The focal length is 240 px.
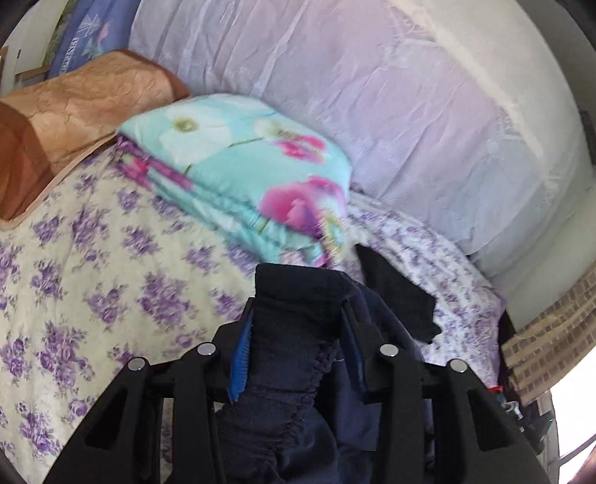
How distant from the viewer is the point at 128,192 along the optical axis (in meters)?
0.30

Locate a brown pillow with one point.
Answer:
(68, 115)

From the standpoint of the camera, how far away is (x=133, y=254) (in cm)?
25.3

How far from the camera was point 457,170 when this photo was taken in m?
0.62

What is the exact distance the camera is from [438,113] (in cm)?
53.9

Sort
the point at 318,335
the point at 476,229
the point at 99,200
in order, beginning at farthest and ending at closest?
the point at 476,229 > the point at 99,200 > the point at 318,335

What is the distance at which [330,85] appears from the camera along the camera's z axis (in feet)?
1.77

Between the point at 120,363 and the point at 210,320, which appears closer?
the point at 120,363

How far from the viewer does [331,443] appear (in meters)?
0.13

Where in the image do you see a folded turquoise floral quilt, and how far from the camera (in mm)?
[238,173], 346 mm

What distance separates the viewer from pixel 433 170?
641 mm

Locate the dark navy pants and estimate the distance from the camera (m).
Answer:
(293, 340), 0.109 m

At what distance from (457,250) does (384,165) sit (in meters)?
0.43

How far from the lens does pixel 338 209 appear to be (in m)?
0.43

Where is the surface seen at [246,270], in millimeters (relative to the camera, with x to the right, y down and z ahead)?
(-76, 42, 346)

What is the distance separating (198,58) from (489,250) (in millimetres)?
1218

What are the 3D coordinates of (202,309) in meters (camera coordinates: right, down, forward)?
(-0.118, 0.083, 0.268)

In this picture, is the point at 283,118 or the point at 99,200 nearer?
the point at 99,200

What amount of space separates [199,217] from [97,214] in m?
0.17

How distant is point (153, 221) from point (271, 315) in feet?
0.93
